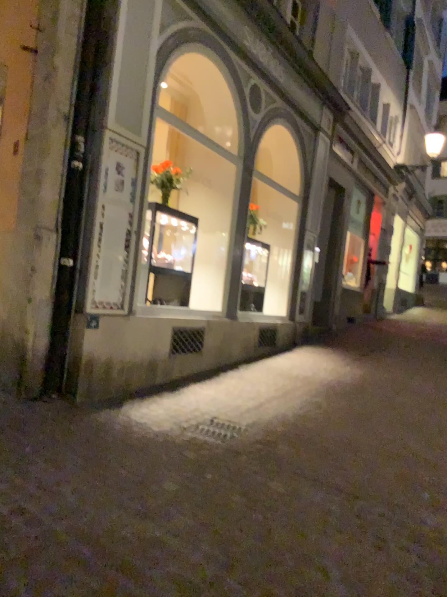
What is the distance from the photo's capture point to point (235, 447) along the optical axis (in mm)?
3414

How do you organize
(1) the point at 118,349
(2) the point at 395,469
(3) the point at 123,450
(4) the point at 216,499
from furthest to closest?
(1) the point at 118,349 > (2) the point at 395,469 > (3) the point at 123,450 > (4) the point at 216,499

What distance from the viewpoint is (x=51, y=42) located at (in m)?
4.28

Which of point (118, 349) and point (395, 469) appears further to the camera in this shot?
point (118, 349)

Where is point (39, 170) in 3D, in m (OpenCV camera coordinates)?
(-1.58, -1.05, 4.24)

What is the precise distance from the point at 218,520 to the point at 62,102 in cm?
353

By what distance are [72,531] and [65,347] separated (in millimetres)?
2327

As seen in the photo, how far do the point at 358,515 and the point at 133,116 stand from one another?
368 centimetres

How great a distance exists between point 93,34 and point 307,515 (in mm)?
4113

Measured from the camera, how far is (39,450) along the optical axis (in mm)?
2930

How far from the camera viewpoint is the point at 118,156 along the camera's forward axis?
4500 millimetres

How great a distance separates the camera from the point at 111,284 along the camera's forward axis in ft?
15.0

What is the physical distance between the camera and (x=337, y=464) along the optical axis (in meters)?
3.32

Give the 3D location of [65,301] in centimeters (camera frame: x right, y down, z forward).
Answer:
(-137, 8, 427)

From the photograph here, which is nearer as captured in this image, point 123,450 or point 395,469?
point 123,450

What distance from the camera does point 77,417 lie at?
3629mm

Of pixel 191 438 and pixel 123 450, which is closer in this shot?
pixel 123 450

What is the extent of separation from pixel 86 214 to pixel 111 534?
110 inches

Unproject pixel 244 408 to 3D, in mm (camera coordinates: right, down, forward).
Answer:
(197, 1049, 4453)

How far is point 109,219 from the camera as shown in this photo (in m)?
4.51

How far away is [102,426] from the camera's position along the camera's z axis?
138 inches

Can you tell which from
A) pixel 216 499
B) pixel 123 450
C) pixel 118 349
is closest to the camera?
pixel 216 499

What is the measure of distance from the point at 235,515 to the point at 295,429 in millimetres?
1599
